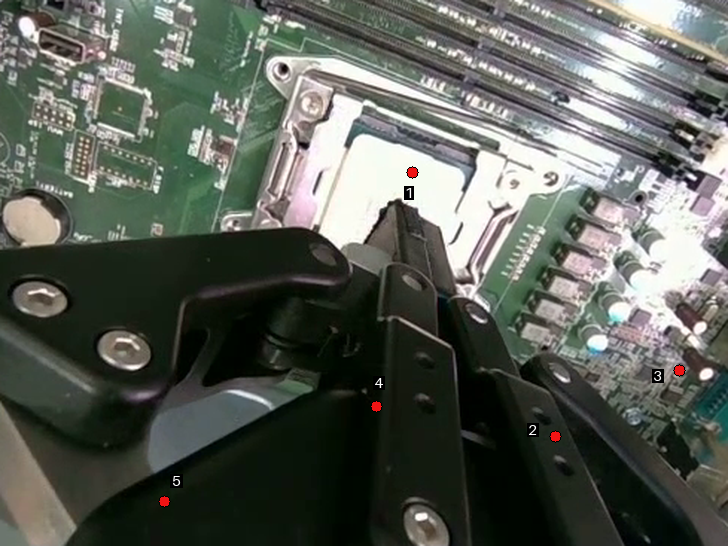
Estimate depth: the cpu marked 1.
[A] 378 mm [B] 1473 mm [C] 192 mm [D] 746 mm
C
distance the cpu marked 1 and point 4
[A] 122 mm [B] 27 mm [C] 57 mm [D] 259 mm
A
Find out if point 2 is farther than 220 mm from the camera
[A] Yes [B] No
B
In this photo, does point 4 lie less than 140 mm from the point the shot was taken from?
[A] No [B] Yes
B
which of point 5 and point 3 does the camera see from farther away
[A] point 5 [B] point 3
B
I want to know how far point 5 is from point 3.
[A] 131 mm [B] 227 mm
B
